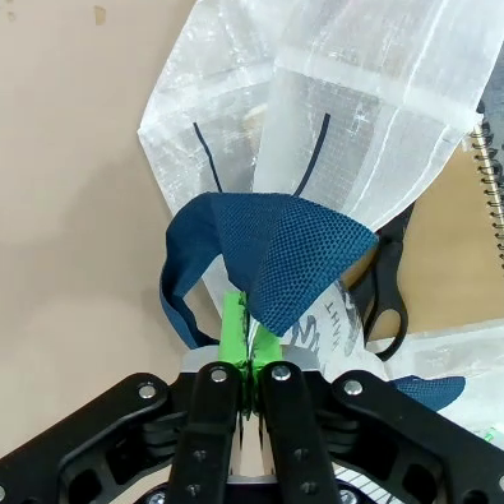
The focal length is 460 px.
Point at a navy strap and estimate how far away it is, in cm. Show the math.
Position in the image: (286, 246)
Edges: (267, 194), (267, 327)
Size in pixels = 327 - 194 = 133 px
True size ~ 4.1 cm
Distance from the camera = focal length * true size / size in pixels = 460 * 4.1 / 133 = 14.2 cm
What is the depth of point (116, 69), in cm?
26.4
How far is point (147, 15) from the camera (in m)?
0.268
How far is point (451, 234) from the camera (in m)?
0.285
